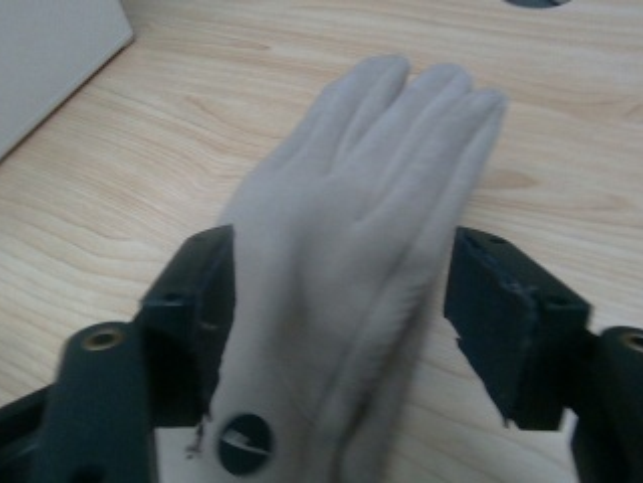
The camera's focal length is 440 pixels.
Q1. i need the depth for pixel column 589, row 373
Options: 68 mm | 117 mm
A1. 68 mm

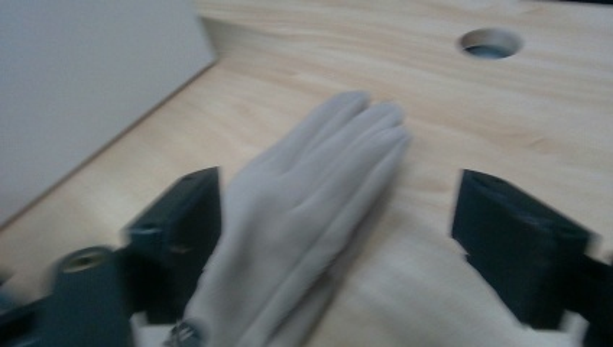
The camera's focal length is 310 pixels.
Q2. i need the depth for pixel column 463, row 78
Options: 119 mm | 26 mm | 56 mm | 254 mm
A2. 254 mm

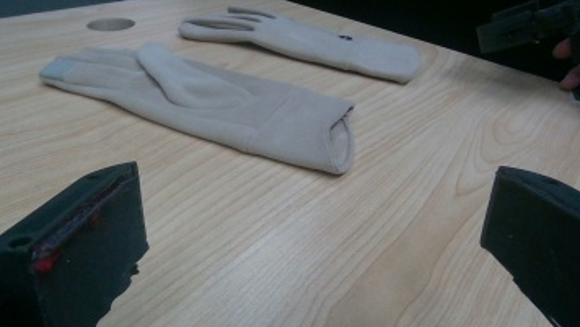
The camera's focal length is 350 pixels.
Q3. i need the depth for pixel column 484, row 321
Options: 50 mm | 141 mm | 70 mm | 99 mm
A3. 141 mm

